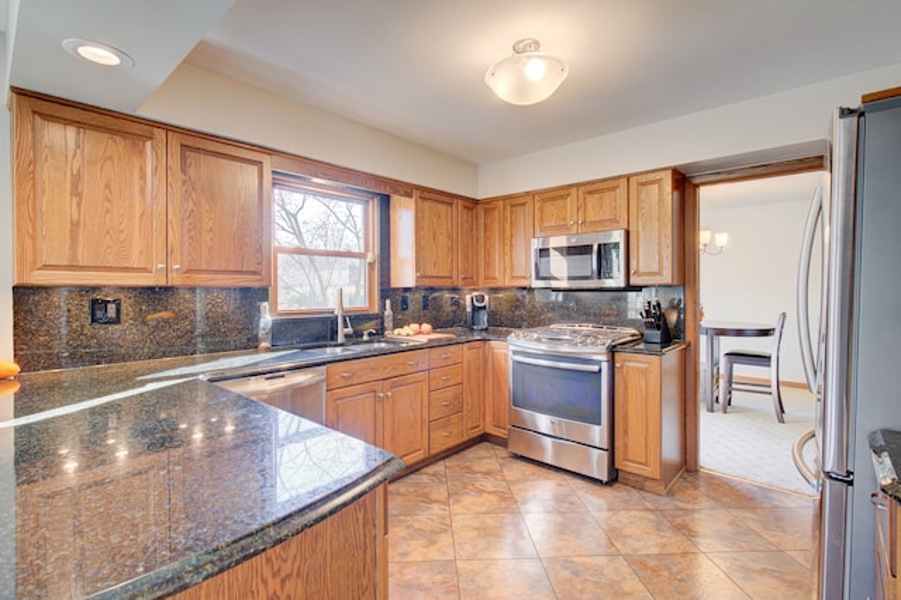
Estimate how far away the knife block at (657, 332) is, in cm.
287.5
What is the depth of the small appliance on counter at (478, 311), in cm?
403.9
